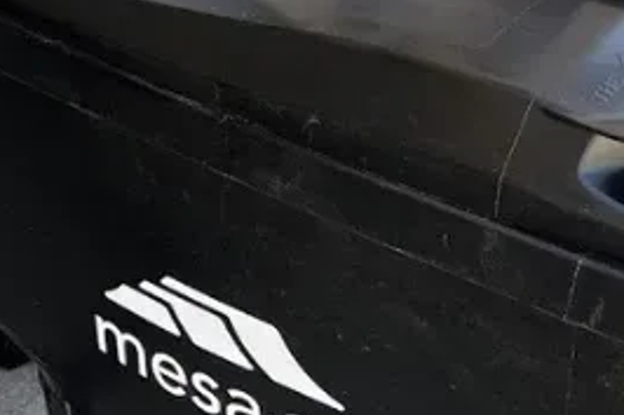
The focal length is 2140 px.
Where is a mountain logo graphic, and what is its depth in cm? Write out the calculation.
Pixel: (221, 334)
Opposite edges: (118, 287), (343, 406)
Size in pixels = √((343 − 118)² + (406 − 287)²) = 255 px
Real size ≈ 17.0 cm
Distance = focal length × real size / size in pixels = 2140 × 17.0 / 255 = 142.7 cm
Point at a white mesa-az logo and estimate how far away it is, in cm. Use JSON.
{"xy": [231, 350], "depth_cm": 142.7}
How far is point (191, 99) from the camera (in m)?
1.328
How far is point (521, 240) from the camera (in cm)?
123.1
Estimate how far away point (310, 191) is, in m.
1.300
